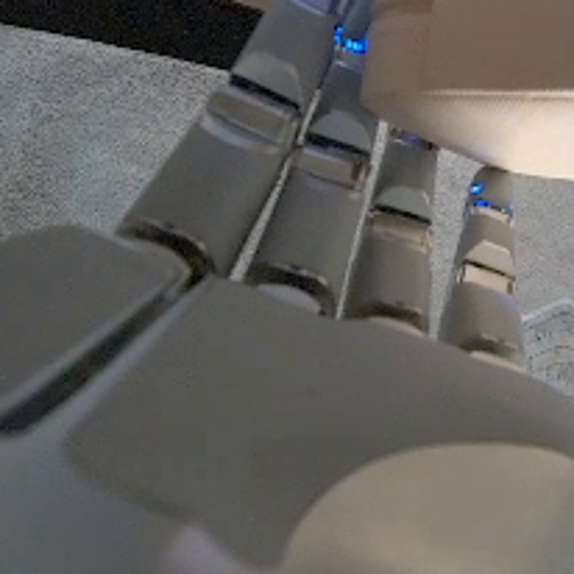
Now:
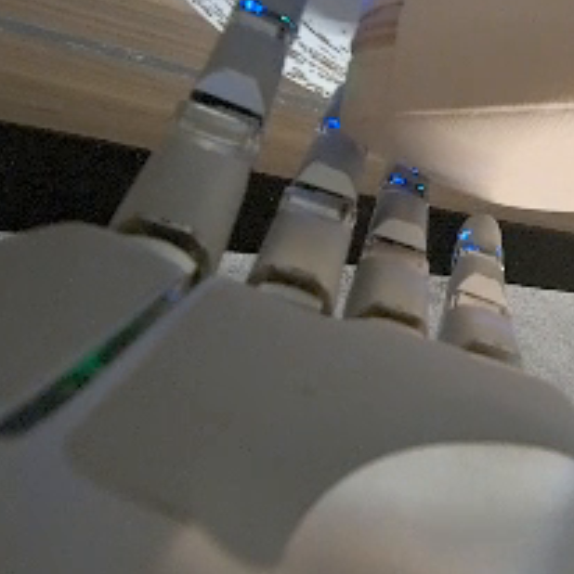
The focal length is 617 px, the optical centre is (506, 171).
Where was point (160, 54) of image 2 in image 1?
out of view
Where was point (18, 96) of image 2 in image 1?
out of view
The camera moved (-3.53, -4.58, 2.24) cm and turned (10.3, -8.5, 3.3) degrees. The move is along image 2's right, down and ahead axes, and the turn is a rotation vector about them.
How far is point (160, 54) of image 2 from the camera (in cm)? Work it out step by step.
In image 1: out of view, so can't triangulate
Depth ≈ 26.8 cm
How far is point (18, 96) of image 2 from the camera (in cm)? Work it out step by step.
In image 1: out of view, so can't triangulate
Depth ≈ 36.7 cm
